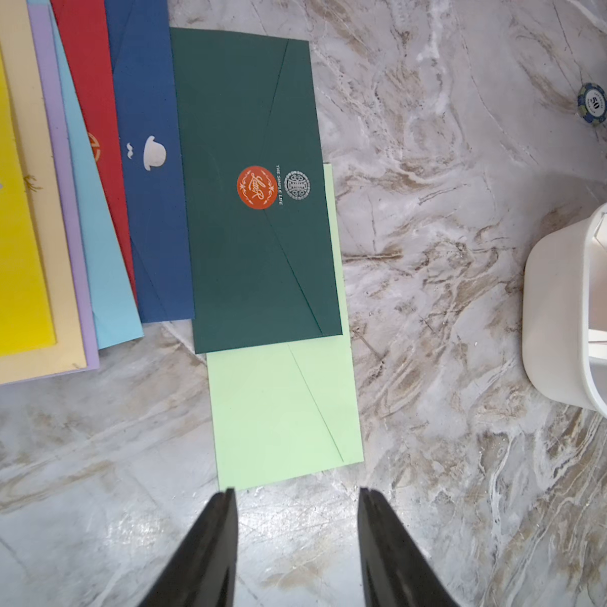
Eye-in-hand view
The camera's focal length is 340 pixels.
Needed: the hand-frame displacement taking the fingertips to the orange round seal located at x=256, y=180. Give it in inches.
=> Left: 1.3 inches, up: 2.2 inches and forward: 8.1 inches.
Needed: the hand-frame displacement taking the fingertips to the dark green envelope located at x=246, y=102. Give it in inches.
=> Left: 1.6 inches, up: 4.1 inches and forward: 9.2 inches.
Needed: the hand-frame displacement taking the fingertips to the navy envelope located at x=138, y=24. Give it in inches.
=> Left: 4.4 inches, up: 5.9 inches and forward: 9.3 inches.
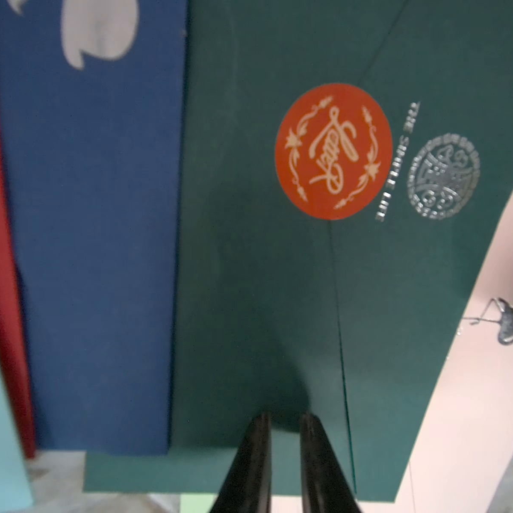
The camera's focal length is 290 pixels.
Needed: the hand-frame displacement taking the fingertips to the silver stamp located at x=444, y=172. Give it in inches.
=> Right: 1.7 inches, up: 2.9 inches and forward: 0.8 inches.
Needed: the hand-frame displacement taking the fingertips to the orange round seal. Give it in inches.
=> Right: 0.5 inches, up: 3.2 inches and forward: 0.7 inches.
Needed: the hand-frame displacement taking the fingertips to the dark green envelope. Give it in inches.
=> Left: 0.1 inches, up: 1.9 inches and forward: 0.4 inches.
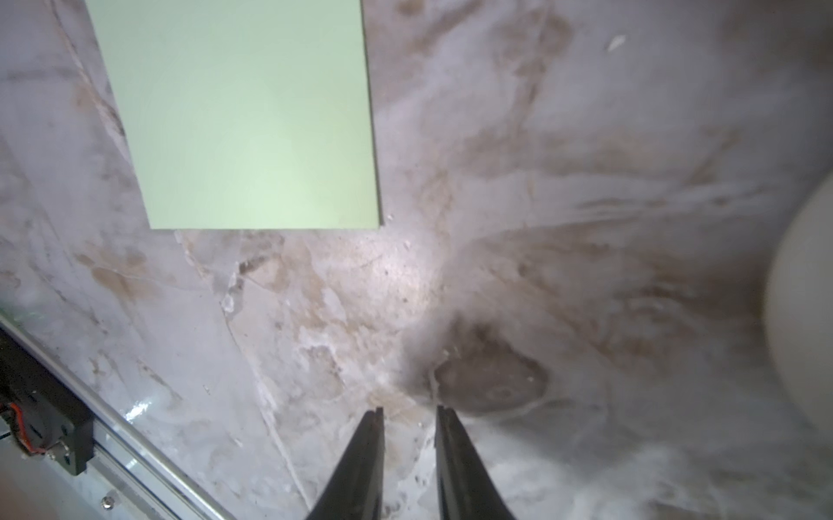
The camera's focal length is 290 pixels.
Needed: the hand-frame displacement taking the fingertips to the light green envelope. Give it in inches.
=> Left: 2.2 inches, up: 3.7 inches and forward: 1.8 inches.
